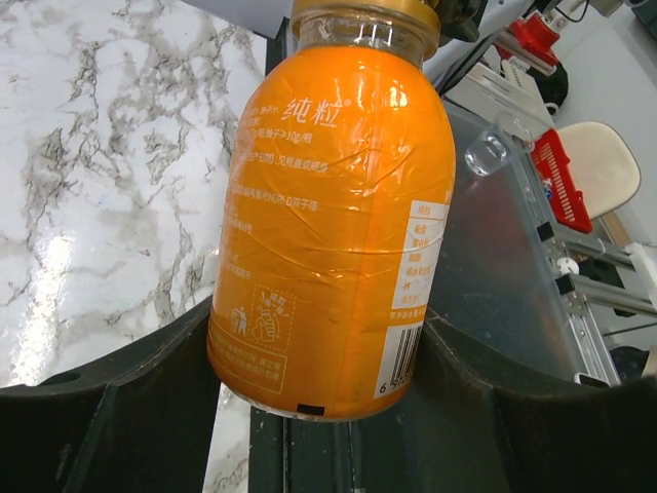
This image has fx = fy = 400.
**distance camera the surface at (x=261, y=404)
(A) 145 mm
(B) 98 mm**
(B) 98 mm

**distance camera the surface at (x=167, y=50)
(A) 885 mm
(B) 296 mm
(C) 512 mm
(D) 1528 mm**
(C) 512 mm

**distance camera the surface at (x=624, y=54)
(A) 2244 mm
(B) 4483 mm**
(A) 2244 mm

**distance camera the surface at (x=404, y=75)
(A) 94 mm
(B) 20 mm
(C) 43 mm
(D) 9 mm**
(A) 94 mm

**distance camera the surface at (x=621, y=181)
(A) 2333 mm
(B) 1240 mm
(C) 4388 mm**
(B) 1240 mm

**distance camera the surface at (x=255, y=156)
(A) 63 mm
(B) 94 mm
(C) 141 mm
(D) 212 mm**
(B) 94 mm

